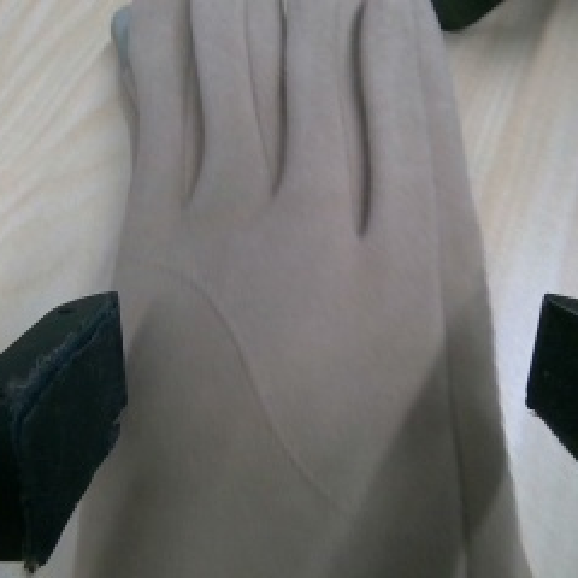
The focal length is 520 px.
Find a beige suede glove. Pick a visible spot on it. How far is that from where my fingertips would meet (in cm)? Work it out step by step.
Where the fingertips would meet: pixel (326, 324), depth: about 11.4 cm
Beige suede glove: pixel (309, 458), depth: about 11.1 cm
Ahead = object depth - fingertip depth = 11.1 - 11.4 = -0.3 cm
Right of the fingertips: about -0.4 cm
Down from the fingertips: about 2.8 cm
Total distance = sqrt(ahead^2 + right^2 + down^2) = sqrt((-0.3)^2 + (-0.4)^2 + 2.8^2) = 2.8 cm
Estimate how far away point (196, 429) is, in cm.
11.4
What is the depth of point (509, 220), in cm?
15.9
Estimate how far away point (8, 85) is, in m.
0.167
